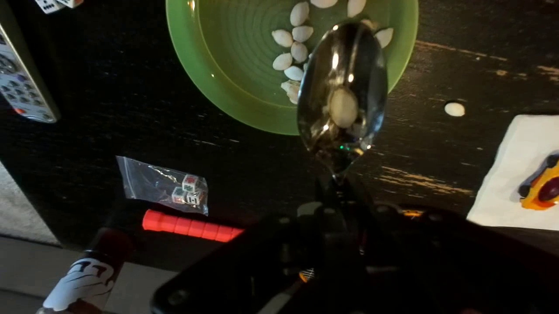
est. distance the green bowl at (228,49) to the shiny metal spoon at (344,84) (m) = 0.163
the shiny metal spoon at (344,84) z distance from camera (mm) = 139
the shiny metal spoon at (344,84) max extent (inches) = 2.6
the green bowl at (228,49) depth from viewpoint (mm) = 271
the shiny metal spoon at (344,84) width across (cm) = 3.9
